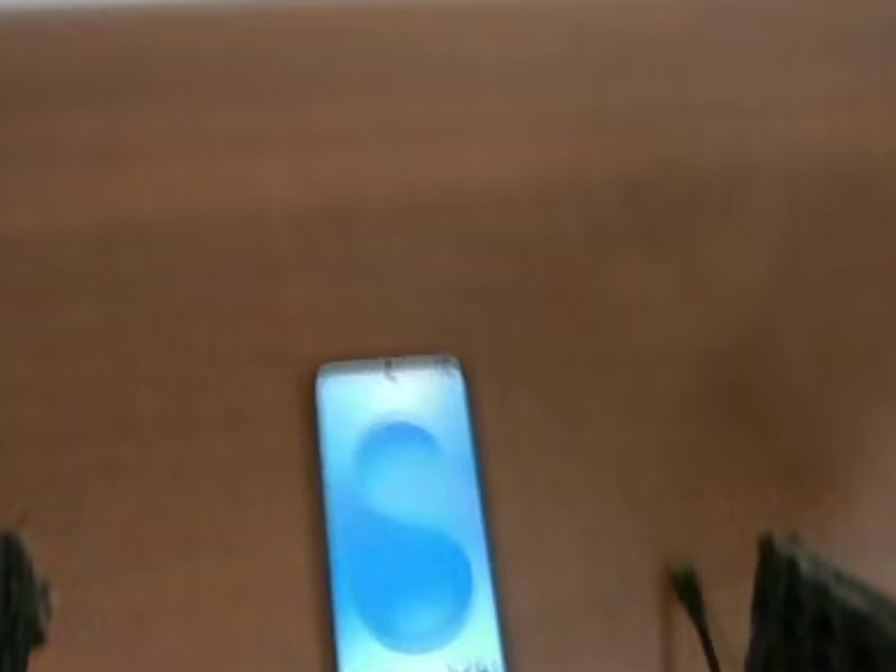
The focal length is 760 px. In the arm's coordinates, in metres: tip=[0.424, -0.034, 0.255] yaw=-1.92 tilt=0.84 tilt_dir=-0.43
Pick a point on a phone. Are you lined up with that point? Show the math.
Phone: pixel (418, 647)
Going straight down, the gripper lands at: (344, 605)
Offset right in the image ~ 0.034 m
Offset up in the image ~ -0.016 m
Image right, in the arm's axes = (cos(yaw), sin(yaw)) = (cos(-1.92), sin(-1.92)) = (-0.342, -0.940)
Image up, in the arm's axes = (-sin(yaw), cos(yaw)) = (0.940, -0.342)
Move = offset right * image right + offset up * image up = 0.034 * (-0.342, -0.940) + (-0.016) * (0.940, -0.342) = (-0.027, -0.026) m
Goal = tip + move = (0.424, -0.034) + (-0.027, -0.026) = (0.397, -0.060) m
Length of the move = sqrt((-0.027)**2 + (-0.026)**2) = 0.037 m
Lined up (within 0.02 m)? 0.037 >= 0.02, so no
